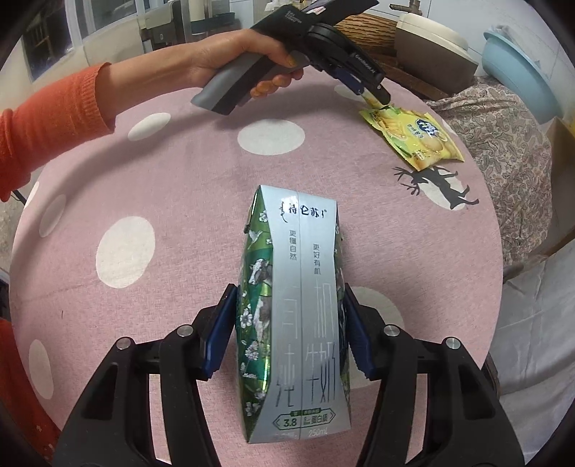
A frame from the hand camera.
Q: Give the depth of the milk carton at (298, 305) relative to the camera.
A: 8.8 centimeters
Q: Checking: how far is the spot at pixel (187, 359) from my camera right now?
A: 6.2 centimeters
Q: Which object has the greater depth, the spot at pixel (417, 348) or the spot at pixel (471, 284)?
A: The spot at pixel (471, 284)
Q: Can you tell how far the spot at pixel (444, 167) is from the camera?
A: 20.9 centimeters
Q: i need the depth for the spot at pixel (341, 302)
A: 9.6 centimeters
Q: If you measured from the camera, would the spot at pixel (121, 129) or the spot at pixel (284, 359) be closer?
A: The spot at pixel (284, 359)
